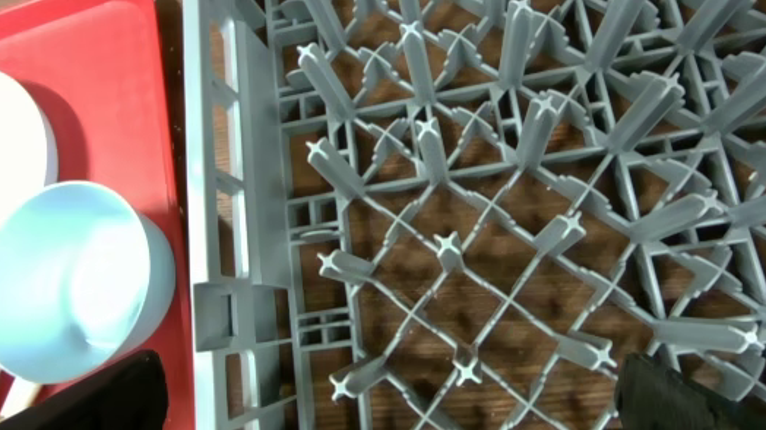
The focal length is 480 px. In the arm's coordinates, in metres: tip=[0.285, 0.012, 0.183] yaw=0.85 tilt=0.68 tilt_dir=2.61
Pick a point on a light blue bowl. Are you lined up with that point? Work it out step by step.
Light blue bowl: at (72, 297)
Spot straight below the gripper: (439, 335)
Error right in the picture ~ -0.248 m
Error up in the picture ~ 0.019 m
Picture right, in the arm's axes = (cos(yaw), sin(yaw)) = (cos(0.85), sin(0.85)) = (0.660, 0.751)
Picture up, in the arm's axes = (-sin(yaw), cos(yaw)) = (-0.751, 0.660)
Move = error right * picture right + error up * picture up = -0.248 * (0.660, 0.751) + 0.019 * (-0.751, 0.660) = (-0.178, -0.174) m
Goal = tip + move = (0.285, 0.012) + (-0.178, -0.174) = (0.107, -0.162) m
Length of the move = sqrt((-0.178)**2 + (-0.174)**2) = 0.249 m
Lined up (within 0.02 m)? 0.249 >= 0.02, so no
